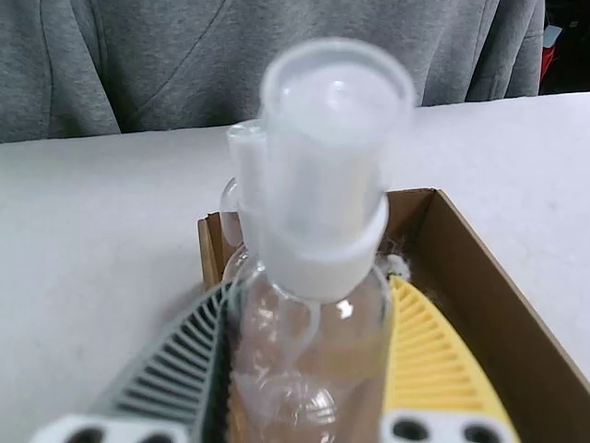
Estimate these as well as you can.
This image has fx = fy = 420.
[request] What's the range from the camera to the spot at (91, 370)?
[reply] 0.235 meters.
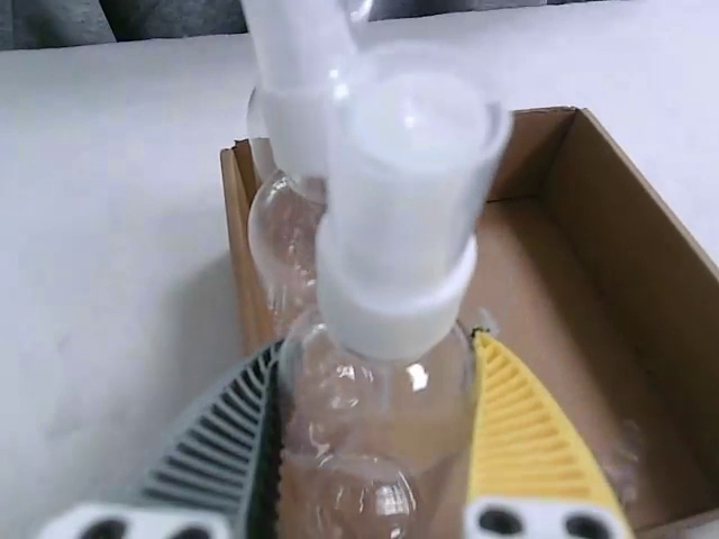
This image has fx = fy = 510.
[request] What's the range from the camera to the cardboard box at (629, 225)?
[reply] 0.207 meters.
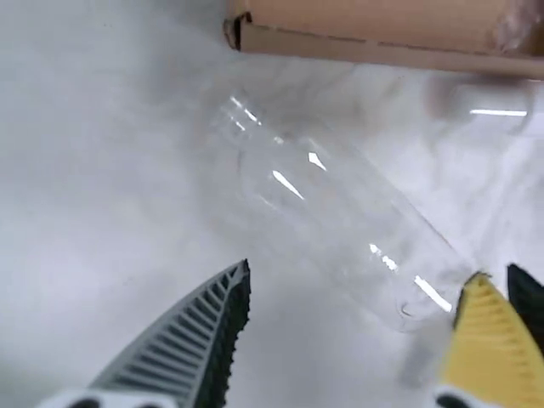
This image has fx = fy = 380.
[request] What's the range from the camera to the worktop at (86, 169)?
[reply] 0.153 meters.
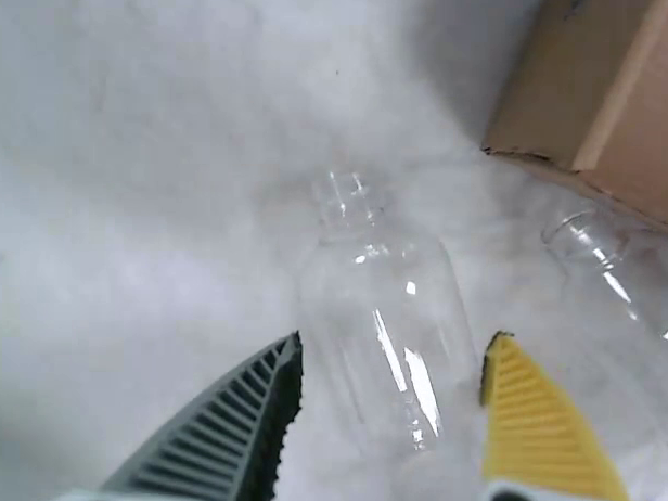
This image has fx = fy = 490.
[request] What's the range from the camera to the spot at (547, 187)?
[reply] 0.151 meters.
